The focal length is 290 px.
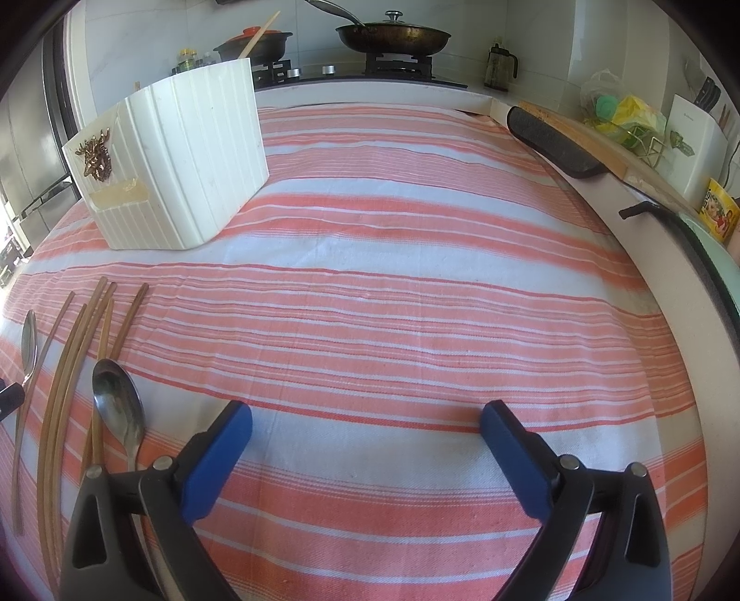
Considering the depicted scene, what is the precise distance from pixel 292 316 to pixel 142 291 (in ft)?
0.389

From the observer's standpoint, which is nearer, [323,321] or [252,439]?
[252,439]

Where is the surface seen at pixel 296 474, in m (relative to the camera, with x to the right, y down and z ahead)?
(-0.026, 0.059, 0.094)

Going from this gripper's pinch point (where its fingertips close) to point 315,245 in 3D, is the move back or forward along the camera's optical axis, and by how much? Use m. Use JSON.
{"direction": "forward", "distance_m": 0.041}

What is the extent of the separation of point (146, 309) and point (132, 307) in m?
0.015

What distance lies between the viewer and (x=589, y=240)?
18.7 cm

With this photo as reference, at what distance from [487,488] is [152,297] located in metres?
0.211

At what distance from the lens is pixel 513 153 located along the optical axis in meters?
0.306

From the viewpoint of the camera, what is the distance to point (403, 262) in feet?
0.525

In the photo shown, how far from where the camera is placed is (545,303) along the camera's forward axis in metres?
0.143

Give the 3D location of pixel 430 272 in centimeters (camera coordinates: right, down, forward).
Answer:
(3.7, -2.6, 15.5)

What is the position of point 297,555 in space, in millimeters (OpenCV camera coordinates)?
(-25, 85, 74)

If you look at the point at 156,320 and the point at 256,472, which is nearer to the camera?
the point at 256,472

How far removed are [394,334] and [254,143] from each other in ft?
0.650

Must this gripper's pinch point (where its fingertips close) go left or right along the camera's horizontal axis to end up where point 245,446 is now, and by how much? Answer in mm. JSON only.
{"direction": "left", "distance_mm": 50}

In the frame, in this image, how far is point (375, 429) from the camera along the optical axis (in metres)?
0.105

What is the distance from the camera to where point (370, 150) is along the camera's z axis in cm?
26.5

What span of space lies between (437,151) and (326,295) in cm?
23.8

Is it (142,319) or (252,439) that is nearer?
(252,439)

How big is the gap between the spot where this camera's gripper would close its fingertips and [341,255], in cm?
8.4

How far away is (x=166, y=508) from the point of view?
0.140ft

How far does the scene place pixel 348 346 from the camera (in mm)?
128

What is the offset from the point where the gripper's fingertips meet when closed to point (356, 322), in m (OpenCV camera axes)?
(-0.005, -0.035, 0.007)

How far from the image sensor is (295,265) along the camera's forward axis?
0.526ft

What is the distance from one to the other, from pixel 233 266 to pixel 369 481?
14.3 cm
